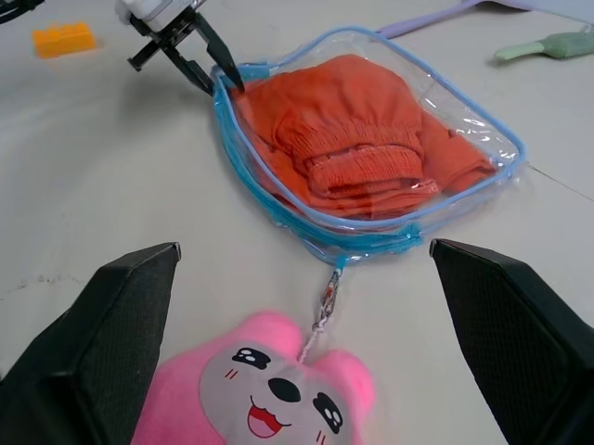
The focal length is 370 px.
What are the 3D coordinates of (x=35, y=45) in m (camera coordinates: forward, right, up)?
(0.405, -0.287, 0.199)

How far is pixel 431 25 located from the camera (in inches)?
20.24

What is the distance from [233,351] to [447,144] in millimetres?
233

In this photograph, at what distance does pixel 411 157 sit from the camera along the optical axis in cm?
27.9

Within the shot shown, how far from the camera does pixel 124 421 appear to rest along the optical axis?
6.8 cm

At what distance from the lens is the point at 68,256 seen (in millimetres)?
241

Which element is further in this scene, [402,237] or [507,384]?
[402,237]

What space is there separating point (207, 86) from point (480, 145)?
0.850 feet

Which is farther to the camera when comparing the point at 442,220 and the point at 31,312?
the point at 442,220

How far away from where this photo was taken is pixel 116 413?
0.213 ft

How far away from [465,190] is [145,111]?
296 millimetres

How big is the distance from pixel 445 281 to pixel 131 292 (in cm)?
7.5

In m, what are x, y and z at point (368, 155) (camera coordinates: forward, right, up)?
(0.273, 0.057, 0.050)

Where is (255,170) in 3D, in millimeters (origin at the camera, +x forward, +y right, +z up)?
(280, -28, 40)

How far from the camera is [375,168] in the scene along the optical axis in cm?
26.7

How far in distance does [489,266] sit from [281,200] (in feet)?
0.627

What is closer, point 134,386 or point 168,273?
point 134,386

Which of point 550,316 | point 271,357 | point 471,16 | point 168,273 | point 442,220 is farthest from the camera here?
point 471,16

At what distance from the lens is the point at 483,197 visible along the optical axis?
0.288 m

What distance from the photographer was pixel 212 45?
0.323m

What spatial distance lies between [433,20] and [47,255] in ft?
1.806

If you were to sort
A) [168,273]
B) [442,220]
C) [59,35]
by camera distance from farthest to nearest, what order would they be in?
[59,35] → [442,220] → [168,273]

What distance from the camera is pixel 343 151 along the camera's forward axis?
0.903 ft
